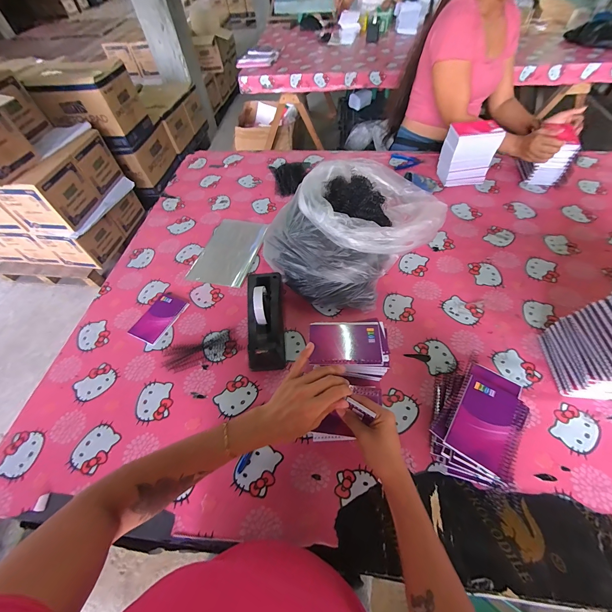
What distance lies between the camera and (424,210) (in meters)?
0.689

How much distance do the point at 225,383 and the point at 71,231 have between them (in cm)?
182.0

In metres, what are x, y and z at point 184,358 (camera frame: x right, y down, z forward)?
(-0.278, 0.119, 0.643)

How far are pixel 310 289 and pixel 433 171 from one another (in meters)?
0.731

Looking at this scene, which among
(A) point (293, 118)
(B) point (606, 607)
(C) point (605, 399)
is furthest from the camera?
(A) point (293, 118)

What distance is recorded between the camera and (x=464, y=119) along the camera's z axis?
92.9cm

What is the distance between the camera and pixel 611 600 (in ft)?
1.314

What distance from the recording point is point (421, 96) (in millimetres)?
1014

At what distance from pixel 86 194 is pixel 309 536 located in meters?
2.249

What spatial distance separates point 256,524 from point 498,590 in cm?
37.1

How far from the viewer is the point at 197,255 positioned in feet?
2.783

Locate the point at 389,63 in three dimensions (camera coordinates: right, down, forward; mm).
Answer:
(530, -1530, 1775)

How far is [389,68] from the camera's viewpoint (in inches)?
68.33

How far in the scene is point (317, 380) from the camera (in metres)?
0.418

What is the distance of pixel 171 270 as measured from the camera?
0.804m

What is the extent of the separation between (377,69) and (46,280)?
2649mm

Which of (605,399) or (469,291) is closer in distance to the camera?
(605,399)

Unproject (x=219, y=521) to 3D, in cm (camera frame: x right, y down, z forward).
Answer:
(-14.5, 36.3, 47.4)

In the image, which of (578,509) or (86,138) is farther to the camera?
(86,138)

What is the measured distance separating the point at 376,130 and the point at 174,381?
2.397 m

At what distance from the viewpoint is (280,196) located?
3.195 feet

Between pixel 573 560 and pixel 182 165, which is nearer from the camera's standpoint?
pixel 573 560

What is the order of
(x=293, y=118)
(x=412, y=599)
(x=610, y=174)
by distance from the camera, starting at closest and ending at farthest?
1. (x=412, y=599)
2. (x=610, y=174)
3. (x=293, y=118)
